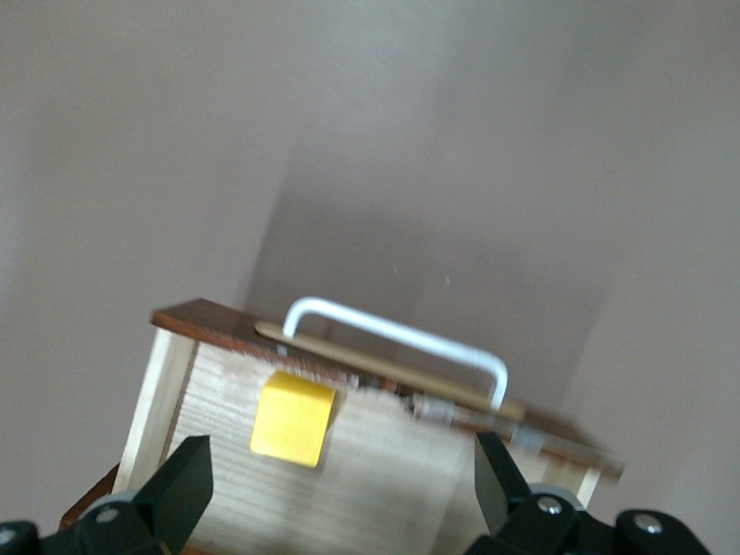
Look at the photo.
Input: Please report the left/right offset of the handle from the gripper. I need it in cm.
Output: right: 5.9cm
Input: At what distance from the camera does the handle appear in cm?
Output: 32.3cm
Input: what sideways move puts the gripper in line with the yellow block in cm?
Output: left: 4.4cm
